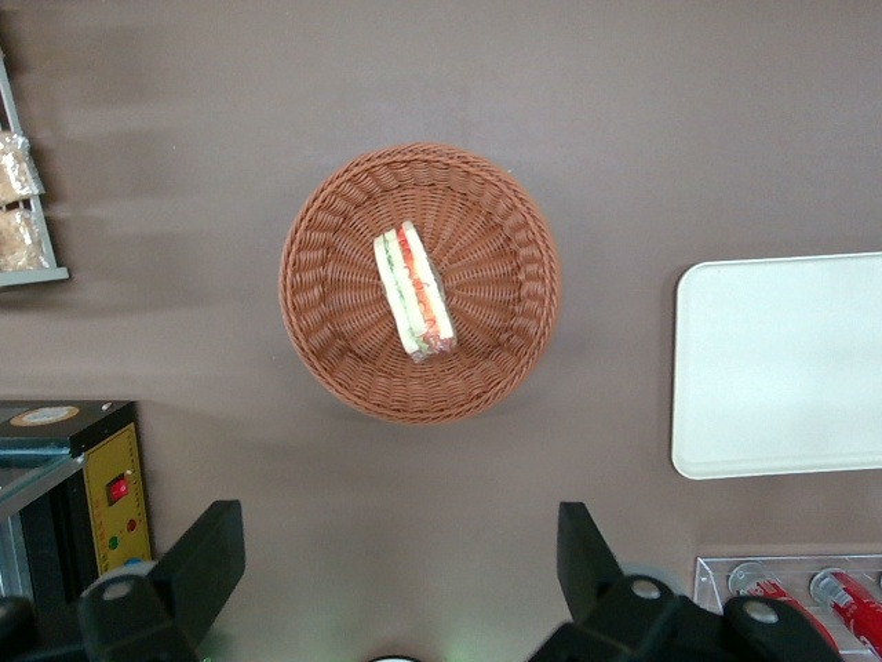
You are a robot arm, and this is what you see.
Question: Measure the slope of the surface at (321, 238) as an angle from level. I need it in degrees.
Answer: 55

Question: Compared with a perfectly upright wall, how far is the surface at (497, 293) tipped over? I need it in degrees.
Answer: 89

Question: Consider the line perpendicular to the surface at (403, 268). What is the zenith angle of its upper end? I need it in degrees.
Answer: 43

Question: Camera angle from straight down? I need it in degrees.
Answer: 11

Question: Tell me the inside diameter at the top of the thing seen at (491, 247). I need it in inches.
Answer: 10.8

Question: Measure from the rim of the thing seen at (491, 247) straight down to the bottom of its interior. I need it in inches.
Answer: 1.7

